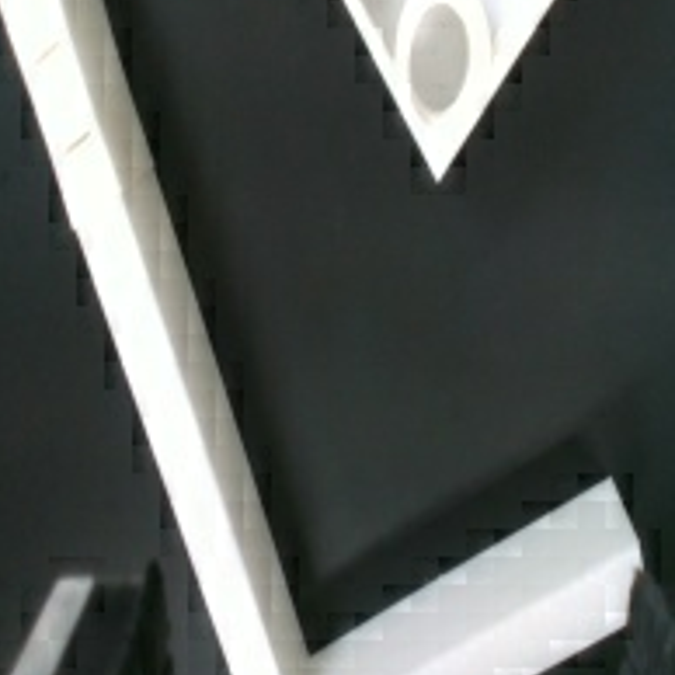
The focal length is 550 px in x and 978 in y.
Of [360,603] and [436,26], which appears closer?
[436,26]

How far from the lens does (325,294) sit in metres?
0.239

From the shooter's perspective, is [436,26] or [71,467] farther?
[71,467]

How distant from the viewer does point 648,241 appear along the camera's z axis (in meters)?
0.223

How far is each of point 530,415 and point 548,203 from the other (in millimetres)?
54

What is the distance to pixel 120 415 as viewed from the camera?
258 mm

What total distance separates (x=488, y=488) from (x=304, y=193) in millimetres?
113

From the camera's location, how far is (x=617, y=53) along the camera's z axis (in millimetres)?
210

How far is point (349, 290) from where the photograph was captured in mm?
238

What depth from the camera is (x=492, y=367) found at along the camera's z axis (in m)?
0.240

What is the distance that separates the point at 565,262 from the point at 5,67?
235mm

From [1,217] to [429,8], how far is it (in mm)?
188

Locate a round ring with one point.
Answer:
(436, 53)

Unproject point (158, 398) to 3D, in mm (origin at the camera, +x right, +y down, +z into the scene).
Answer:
(-71, 14, 223)

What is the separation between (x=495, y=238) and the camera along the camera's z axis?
0.749 ft

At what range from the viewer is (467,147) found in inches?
8.73

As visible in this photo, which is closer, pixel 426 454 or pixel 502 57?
pixel 502 57

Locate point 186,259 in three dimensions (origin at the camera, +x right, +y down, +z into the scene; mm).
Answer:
(-65, -19, 241)
